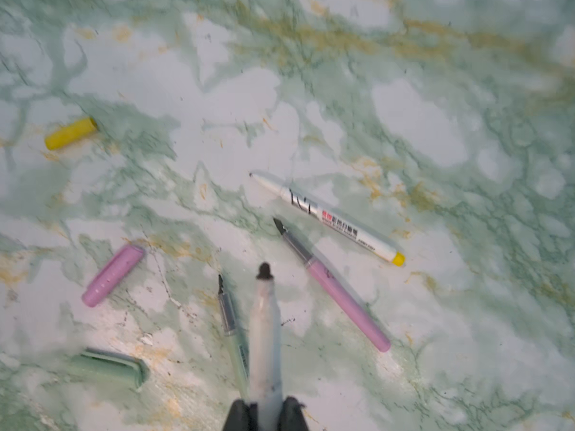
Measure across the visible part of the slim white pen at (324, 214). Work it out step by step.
Physical size ≈ 12.8 cm
Endpoints: (254, 172), (404, 261)
Apparent size = √((404 - 254)² + (261 - 172)²) = 174 px
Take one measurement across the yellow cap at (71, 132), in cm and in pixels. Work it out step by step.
Physical size ≈ 4.3 cm
Endpoints: (45, 145), (94, 121)
Apparent size = √((94 - 45)² + (145 - 121)²) = 55 px
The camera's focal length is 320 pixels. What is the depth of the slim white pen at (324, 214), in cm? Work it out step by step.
Depth = focal length × physical size / apparent size = 320 × 12.8 / 174 = 23.5 cm
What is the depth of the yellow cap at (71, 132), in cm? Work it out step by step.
Depth = focal length × physical size / apparent size = 320 × 4.3 / 55 = 25.0 cm
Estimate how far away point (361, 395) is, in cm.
23.4
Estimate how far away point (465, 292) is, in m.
0.23
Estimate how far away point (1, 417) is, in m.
0.25
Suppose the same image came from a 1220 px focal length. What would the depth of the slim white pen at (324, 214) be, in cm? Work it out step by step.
Depth = focal length × physical size / apparent size = 1220 × 12.8 / 174 = 89.7 cm
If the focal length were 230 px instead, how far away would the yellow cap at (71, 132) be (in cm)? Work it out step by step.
Depth = focal length × physical size / apparent size = 230 × 4.3 / 55 = 18.0 cm
